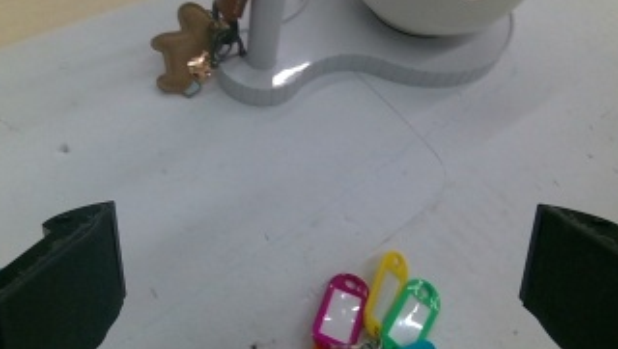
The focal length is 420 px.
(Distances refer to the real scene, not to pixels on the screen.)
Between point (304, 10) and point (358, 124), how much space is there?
95 mm

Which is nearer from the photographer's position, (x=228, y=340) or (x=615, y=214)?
(x=228, y=340)

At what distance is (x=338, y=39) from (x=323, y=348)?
20.4 centimetres

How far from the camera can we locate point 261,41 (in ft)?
0.836

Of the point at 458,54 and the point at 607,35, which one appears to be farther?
the point at 607,35

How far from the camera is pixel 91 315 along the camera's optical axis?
0.237 ft

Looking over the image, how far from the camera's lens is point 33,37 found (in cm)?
26.7

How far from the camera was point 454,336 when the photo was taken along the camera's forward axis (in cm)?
22.0

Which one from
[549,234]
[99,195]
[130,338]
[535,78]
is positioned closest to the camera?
[549,234]

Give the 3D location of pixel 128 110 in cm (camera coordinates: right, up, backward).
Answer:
(-11.1, 3.9, -25.2)

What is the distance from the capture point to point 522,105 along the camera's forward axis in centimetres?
31.8

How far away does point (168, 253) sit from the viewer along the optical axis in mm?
213

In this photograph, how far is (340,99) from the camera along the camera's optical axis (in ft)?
0.948

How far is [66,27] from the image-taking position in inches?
10.88

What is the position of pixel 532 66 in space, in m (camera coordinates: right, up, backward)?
(0.173, 0.084, -0.343)

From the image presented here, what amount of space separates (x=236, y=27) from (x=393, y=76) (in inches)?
4.56

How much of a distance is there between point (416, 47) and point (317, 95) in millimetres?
82

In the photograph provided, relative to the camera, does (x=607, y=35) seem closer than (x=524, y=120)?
No

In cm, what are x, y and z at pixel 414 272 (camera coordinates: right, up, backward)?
(5.8, -5.5, -23.4)

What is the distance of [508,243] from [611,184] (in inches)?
3.95

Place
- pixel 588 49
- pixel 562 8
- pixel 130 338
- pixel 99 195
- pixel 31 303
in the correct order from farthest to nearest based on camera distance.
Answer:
pixel 562 8
pixel 588 49
pixel 99 195
pixel 130 338
pixel 31 303

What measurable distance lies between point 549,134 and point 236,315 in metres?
0.251

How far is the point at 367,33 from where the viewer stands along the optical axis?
0.305 m
